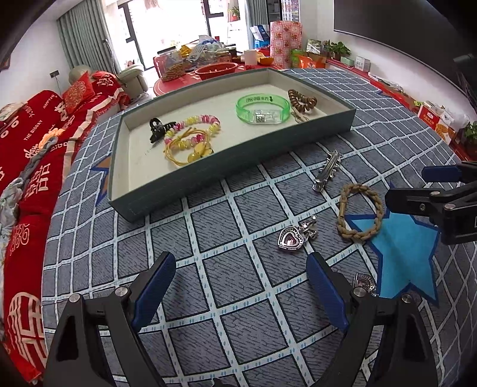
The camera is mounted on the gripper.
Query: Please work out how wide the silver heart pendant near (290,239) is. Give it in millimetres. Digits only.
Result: 19
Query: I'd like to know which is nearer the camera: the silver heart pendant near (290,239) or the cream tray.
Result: silver heart pendant
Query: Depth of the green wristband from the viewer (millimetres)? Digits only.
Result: 206
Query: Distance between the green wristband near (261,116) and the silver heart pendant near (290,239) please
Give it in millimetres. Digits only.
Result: 155
